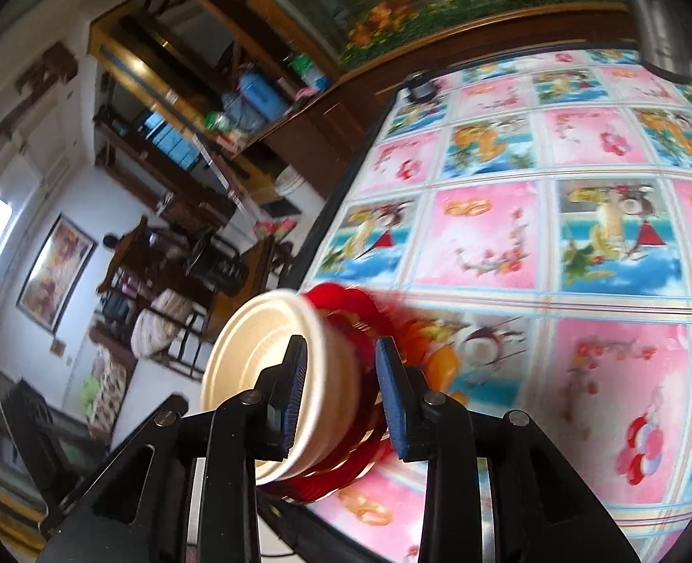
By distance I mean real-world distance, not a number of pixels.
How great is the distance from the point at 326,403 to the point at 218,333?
38.83 inches

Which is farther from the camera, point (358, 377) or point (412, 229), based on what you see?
point (412, 229)

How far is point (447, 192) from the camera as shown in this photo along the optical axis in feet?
0.983

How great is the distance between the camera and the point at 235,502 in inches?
1.72

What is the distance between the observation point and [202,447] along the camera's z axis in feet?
0.218

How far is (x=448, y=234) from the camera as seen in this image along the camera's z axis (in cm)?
27.0

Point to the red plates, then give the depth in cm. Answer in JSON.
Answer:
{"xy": [362, 317], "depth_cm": 23.9}

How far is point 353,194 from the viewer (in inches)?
16.47

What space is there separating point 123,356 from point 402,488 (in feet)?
14.628

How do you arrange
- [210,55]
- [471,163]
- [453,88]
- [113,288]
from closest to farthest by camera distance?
[471,163] < [453,88] < [113,288] < [210,55]

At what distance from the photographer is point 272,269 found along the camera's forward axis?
44.79 inches

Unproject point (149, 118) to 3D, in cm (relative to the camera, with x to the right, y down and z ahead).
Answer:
(-280.4, -233.0, 286.4)

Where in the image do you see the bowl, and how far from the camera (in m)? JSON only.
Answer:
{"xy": [239, 357], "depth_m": 0.239}

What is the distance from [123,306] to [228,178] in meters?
2.818

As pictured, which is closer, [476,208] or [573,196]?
[573,196]

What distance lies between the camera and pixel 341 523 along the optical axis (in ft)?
0.557

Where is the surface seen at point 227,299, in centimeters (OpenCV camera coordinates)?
(-47.9, 7.5, 109.2)

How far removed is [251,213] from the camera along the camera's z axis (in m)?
2.221

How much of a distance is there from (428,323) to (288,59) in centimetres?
146.2
